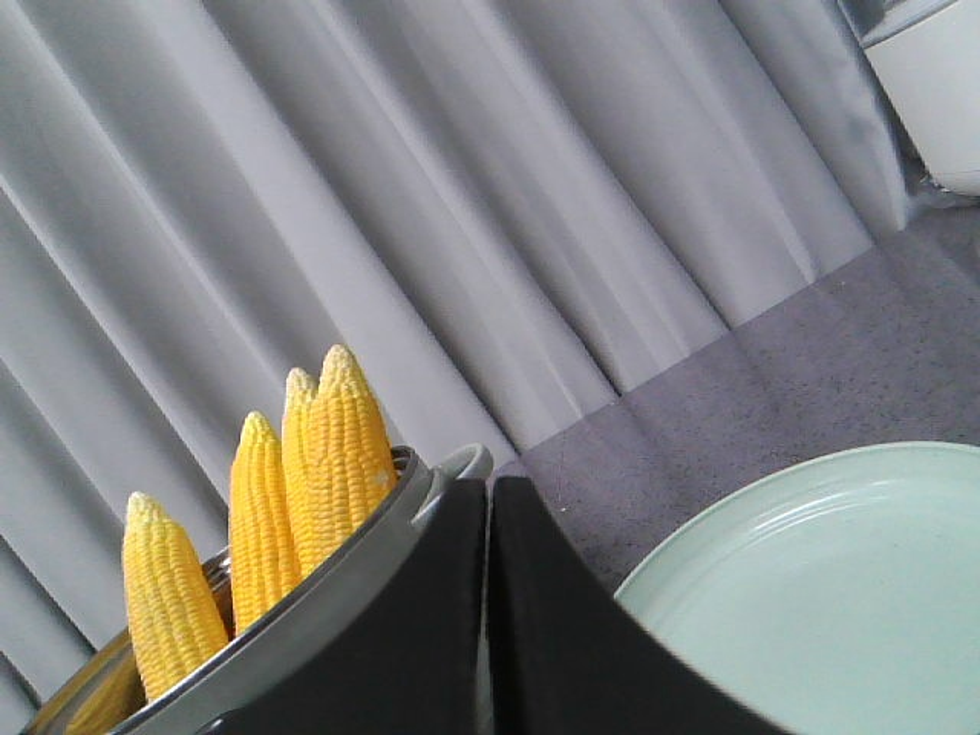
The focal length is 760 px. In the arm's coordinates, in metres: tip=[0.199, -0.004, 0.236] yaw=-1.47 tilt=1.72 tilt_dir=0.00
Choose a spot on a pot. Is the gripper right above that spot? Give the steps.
Pot: at (305, 628)
Going straight down, the gripper lands: below the image
Error right in the image ~ -0.116 m
Error up in the image ~ 0.159 m
Image right, in the arm's axes = (cos(yaw), sin(yaw)) = (cos(-1.47), sin(-1.47)) = (0.101, -0.995)
Image up, in the arm's axes = (-sin(yaw), cos(yaw)) = (0.995, 0.101)
Move = error right * image right + error up * image up = -0.116 * (0.101, -0.995) + 0.159 * (0.995, 0.101) = (0.146, 0.131) m
Target = tip + move = (0.199, -0.004) + (0.146, 0.131) = (0.345, 0.127) m
Distance to move = sqrt(0.146**2 + 0.131**2) = 0.196 m
Lined up (within 0.02 m)? 0.196 >= 0.02, so no
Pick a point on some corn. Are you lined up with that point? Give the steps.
Corn: at (343, 444)
Going straight down, the gripper lands: below the image
Error right in the image ~ -0.097 m
Error up in the image ~ 0.264 m
Image right, in the arm's axes = (cos(yaw), sin(yaw)) = (cos(-1.47), sin(-1.47)) = (0.101, -0.995)
Image up, in the arm's axes = (-sin(yaw), cos(yaw)) = (0.995, 0.101)
Move = error right * image right + error up * image up = -0.097 * (0.101, -0.995) + 0.264 * (0.995, 0.101) = (0.253, 0.123) m
Target = tip + move = (0.199, -0.004) + (0.253, 0.123) = (0.452, 0.119) m
Distance to move = sqrt(0.253**2 + 0.123**2) = 0.281 m
Lined up (within 0.02 m)? 0.281 >= 0.02, so no
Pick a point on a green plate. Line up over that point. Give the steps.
Green plate: at (826, 597)
Going straight down, the gripper lands: below the image
Error right in the image ~ 0.064 m
Error up in the image ~ 0.173 m
Image right, in the arm's axes = (cos(yaw), sin(yaw)) = (cos(-1.47), sin(-1.47)) = (0.101, -0.995)
Image up, in the arm's axes = (-sin(yaw), cos(yaw)) = (0.995, 0.101)
Move = error right * image right + error up * image up = 0.064 * (0.101, -0.995) + 0.173 * (0.995, 0.101) = (0.179, -0.046) m
Target = tip + move = (0.199, -0.004) + (0.179, -0.046) = (0.378, -0.050) m
Distance to move = sqrt(0.179**2 + (-0.046)**2) = 0.185 m
Lined up to begin with (within 0.02 m)? 0.185 >= 0.02, so no
